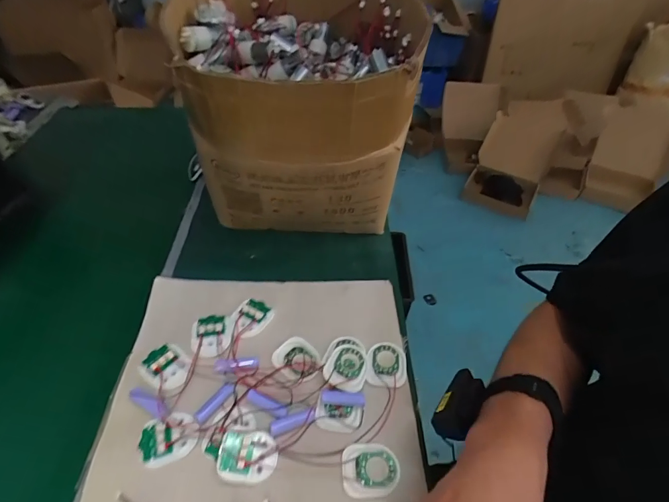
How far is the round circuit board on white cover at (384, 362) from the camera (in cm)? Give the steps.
Edge pixels: (386, 342), (386, 387)
Physical size ≈ 5.5 cm
Size in pixels = 387 - 342 = 45 px
Focal length ≈ 390 px
Distance from the camera = focal length × physical size / size in pixels = 390 × 5.5 / 45 = 47.7 cm
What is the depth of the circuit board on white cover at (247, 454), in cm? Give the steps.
Edge pixels: (217, 457), (278, 457)
Physical size ≈ 6.1 cm
Size in pixels = 278 - 217 = 61 px
Distance from the camera = focal length × physical size / size in pixels = 390 × 6.1 / 61 = 39.0 cm
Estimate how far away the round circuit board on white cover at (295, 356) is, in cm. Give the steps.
Edge pixels: (278, 347), (312, 377)
Physical size ≈ 5.5 cm
Size in pixels = √((312 - 278)² + (377 - 347)²) = 45 px
Distance from the camera = focal length × physical size / size in pixels = 390 × 5.5 / 45 = 47.7 cm
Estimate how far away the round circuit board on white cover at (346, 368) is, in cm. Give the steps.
Edge pixels: (345, 344), (345, 391)
Physical size ≈ 5.5 cm
Size in pixels = 391 - 344 = 47 px
Distance from the camera = focal length × physical size / size in pixels = 390 × 5.5 / 47 = 45.6 cm
